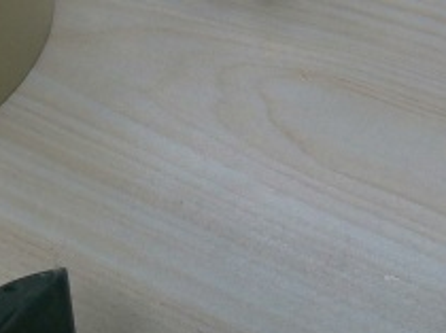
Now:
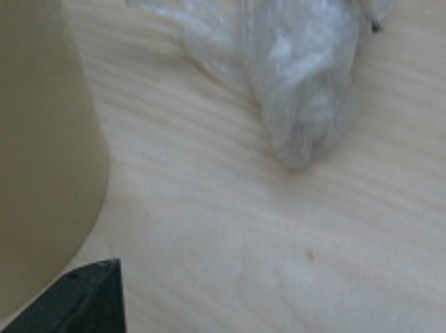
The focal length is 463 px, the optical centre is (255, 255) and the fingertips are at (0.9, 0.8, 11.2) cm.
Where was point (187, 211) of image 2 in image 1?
[152, 39]
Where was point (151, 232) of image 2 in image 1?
[108, 62]
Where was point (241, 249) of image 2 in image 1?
[219, 73]
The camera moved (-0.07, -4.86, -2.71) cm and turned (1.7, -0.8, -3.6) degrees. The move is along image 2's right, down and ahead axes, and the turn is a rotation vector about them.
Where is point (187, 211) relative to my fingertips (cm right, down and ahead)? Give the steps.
In image 1: (152, 39)
Lens distortion: small
With the camera's turn undone = (152, 39) rotated by (-1.7, 0.8, 3.6) degrees = (173, 50)
Parallax in y = 50 − 211 = -161 px
Pixels from centre = 50 − 255 = -205 px
Depth = (focal length × move down − pixels from centre × move ahead) ÷ parallax = (463 × (-4.86) − (-205) × (-2.71)) ÷ (-161) = (-2250.18 − 555.55) ÷ (-161) = -2805.73 ÷ (-161) = 17.4 cm
Right of the camera = (x − centre x) × depth ÷ focal length = (187 − 255) × 17.4 ÷ 463 = -2.6 cm
Down from the camera = (y − centre y) × depth ÷ focal length = (211 − 255) × 17.4 ÷ 463 = -1.7 cm
From the fingertips = (right, down, depth) − fingertips = (-2.6, -1.7, 17.4) − (0.9, 0.8, 11.2) = (-3.5, -2.5, 6.2) cm
Between the fingers? no
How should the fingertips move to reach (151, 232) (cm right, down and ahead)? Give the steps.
In image 1: (108, 62)
Lens distortion: small
With the camera's turn undone = (108, 62) rotated by (-1.7, 0.8, 3.6) degrees = (129, 70)
Parallax in y = 70 − 232 = -162 px
Pixels from centre = 70 − 255 = -185 px
Depth = (focal length × move down − pixels from centre × move ahead) ÷ parallax = (463 × (-4.86) − (-185) × (-2.71)) ÷ (-162) = (-2250.18 − 501.35) ÷ (-162) = -2751.53 ÷ (-162) = 17.0 cm
Right of the camera = (x − centre x) × depth ÷ focal length = (151 − 255) × 17.0 ÷ 463 = -3.8 cm
Down from the camera = (y − centre y) × depth ÷ focal length = (232 − 255) × 17.0 ÷ 463 = -0.8 cm
From the fingertips = (right, down, depth) − fingertips = (-3.8, -0.8, 17.0) − (0.9, 0.8, 11.2) = (-4.7, -1.6, 5.8) cm
Between the fingers? no
